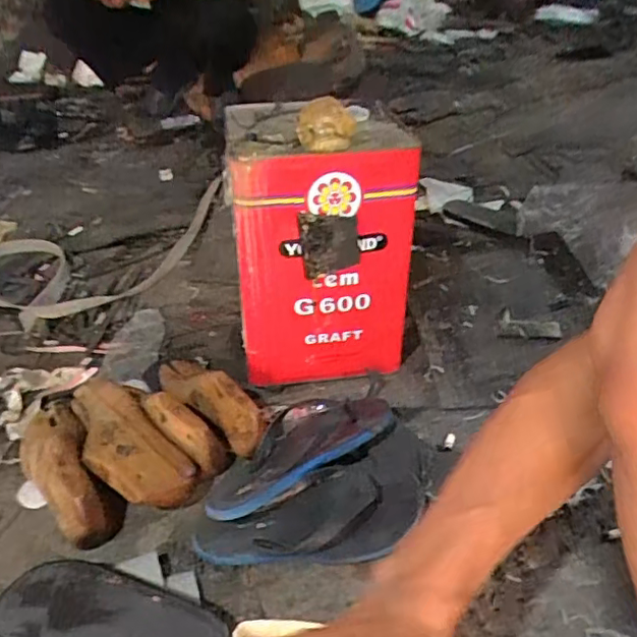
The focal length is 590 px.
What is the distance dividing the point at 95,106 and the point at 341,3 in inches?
35.63

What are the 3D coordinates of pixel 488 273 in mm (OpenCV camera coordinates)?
(279, -74, 963)

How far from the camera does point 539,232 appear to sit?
1.039 meters

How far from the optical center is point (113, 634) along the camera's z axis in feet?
1.802

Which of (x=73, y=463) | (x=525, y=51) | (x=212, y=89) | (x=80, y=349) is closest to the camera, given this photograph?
(x=73, y=463)

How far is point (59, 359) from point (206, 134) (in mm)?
1037

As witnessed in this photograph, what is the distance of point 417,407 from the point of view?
2.693 ft

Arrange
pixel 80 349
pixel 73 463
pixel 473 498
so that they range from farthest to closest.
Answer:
pixel 80 349 > pixel 73 463 > pixel 473 498

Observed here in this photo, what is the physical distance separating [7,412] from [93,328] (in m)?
0.218

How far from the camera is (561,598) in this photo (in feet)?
1.916

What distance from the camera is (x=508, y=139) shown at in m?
1.421

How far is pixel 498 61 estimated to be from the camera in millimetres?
1852

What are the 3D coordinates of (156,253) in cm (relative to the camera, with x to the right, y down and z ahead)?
(-33.9, -13.5, 123.1)

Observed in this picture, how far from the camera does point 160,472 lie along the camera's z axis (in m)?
0.675

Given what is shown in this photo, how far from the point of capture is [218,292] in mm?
1090

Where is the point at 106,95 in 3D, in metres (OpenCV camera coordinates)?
(-0.757, -0.797, 2.101)

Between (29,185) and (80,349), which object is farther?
(29,185)

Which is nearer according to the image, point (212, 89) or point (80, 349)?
point (80, 349)

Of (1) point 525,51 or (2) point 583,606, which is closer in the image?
(2) point 583,606

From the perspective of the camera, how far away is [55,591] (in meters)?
0.582

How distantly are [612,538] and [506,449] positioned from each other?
340 millimetres

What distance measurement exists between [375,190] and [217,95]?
122.9 centimetres

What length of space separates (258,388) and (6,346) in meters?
0.451
